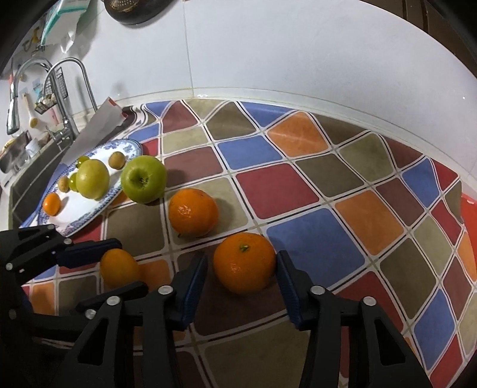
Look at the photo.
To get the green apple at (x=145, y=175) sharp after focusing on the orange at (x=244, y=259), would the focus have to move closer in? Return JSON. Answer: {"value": "no"}
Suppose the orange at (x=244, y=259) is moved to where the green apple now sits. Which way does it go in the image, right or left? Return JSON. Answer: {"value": "left"}
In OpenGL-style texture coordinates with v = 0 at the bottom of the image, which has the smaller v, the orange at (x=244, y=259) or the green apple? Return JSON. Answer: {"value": "the orange"}
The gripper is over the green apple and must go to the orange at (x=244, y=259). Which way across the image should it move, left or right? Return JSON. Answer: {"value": "right"}
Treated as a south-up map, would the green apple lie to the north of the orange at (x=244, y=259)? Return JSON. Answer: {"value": "no"}
